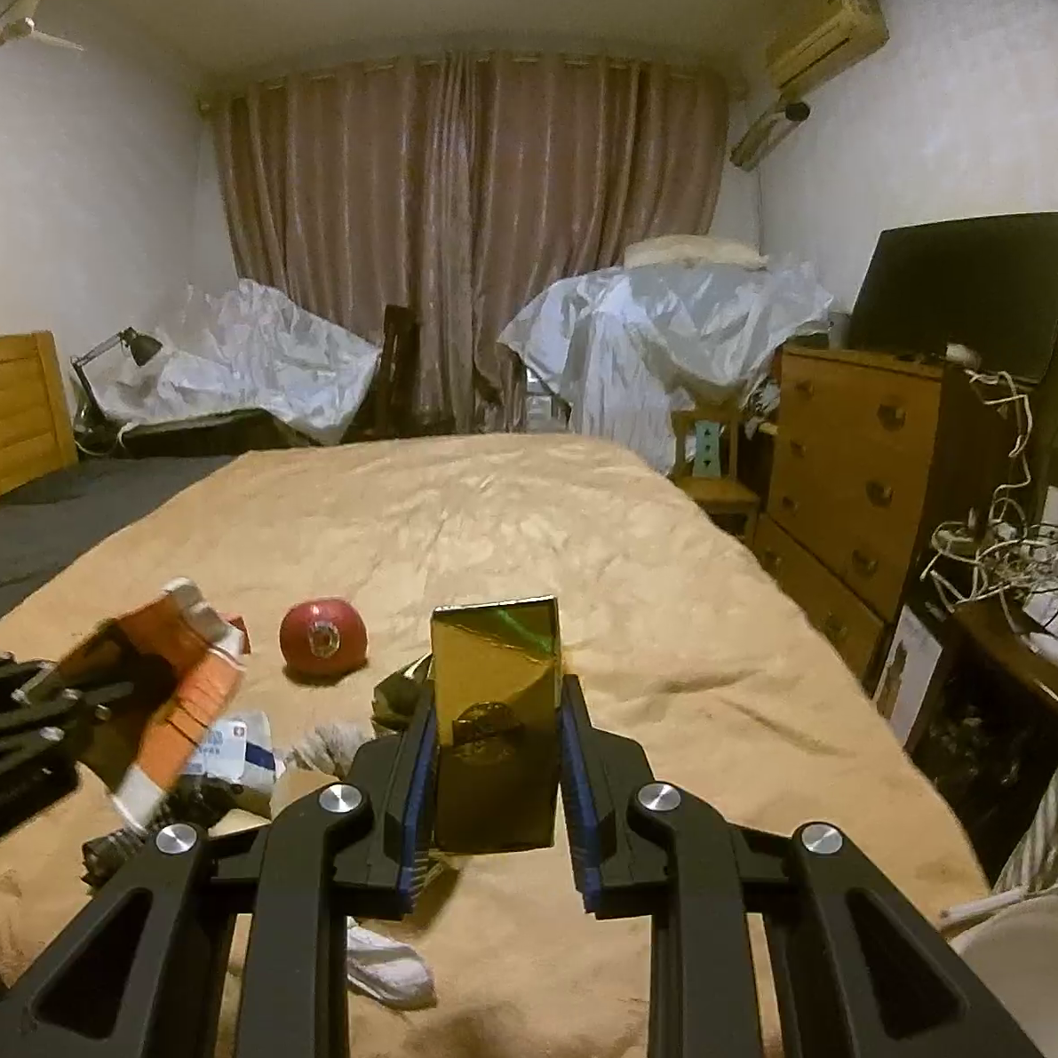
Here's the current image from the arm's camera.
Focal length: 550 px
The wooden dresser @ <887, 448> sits 39.5 in from the camera.
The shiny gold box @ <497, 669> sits 4.4 in from the camera.
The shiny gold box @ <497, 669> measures 1.0 in across.
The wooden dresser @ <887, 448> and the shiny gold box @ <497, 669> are 50.9 in apart.
